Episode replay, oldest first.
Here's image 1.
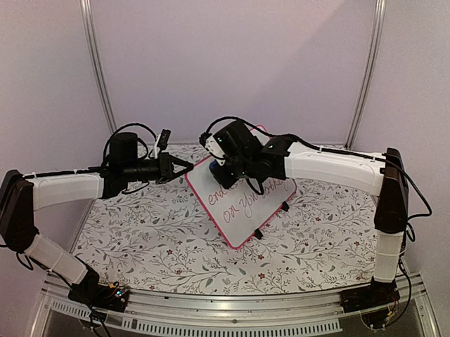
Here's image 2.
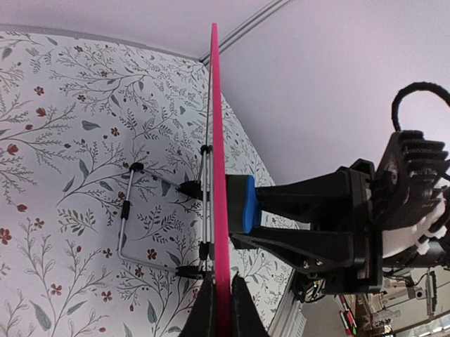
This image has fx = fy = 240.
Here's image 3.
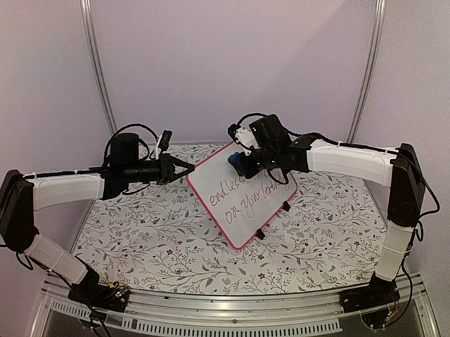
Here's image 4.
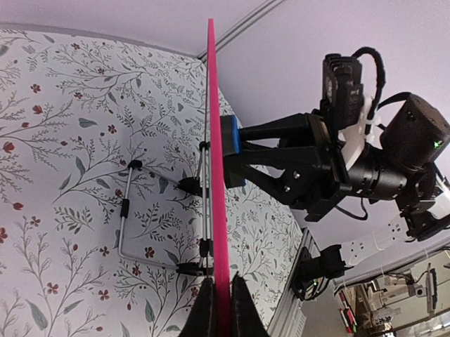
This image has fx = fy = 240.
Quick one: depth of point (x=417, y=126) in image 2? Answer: 55.4 cm
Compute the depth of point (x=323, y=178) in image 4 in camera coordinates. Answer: 19.2 cm
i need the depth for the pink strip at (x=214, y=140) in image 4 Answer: 13.7 cm
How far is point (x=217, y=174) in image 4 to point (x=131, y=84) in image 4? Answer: 40.2 cm
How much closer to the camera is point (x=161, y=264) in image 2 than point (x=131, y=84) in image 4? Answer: 12.6 cm
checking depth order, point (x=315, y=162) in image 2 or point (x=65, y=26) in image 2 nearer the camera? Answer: point (x=65, y=26) in image 2
